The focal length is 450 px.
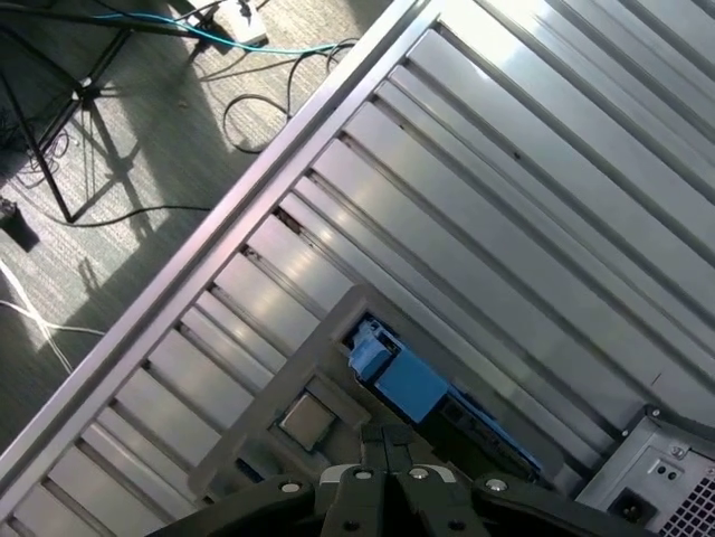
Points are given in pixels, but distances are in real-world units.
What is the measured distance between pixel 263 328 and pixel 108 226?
3.400 ft

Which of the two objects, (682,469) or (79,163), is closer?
(682,469)

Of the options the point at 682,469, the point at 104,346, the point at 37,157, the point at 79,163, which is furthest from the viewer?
the point at 79,163

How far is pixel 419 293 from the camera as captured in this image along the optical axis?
0.355 m

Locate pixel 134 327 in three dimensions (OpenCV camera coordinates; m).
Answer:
(-0.174, 0.042, 0.349)

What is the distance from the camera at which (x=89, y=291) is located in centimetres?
118.2

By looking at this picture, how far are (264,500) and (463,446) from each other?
120 millimetres

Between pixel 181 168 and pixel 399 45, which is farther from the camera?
pixel 181 168

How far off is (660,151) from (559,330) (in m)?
0.171

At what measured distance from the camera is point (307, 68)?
1.215 meters

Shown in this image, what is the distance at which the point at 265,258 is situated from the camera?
355 millimetres

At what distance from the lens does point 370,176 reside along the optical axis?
1.175 ft

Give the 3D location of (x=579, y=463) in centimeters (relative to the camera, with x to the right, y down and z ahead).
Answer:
(18.0, 15.2, 35.2)

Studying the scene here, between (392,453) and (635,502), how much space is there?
278 mm

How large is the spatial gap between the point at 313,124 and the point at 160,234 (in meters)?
0.963

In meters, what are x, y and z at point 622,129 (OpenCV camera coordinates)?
(0.221, -0.119, 0.362)

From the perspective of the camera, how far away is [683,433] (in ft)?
1.021

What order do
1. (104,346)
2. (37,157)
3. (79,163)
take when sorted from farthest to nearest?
(79,163) → (37,157) → (104,346)

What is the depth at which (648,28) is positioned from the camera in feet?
1.198

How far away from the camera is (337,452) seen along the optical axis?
1.106ft

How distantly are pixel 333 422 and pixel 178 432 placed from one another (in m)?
0.124

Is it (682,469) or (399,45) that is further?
(399,45)

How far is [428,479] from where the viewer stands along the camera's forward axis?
111 millimetres
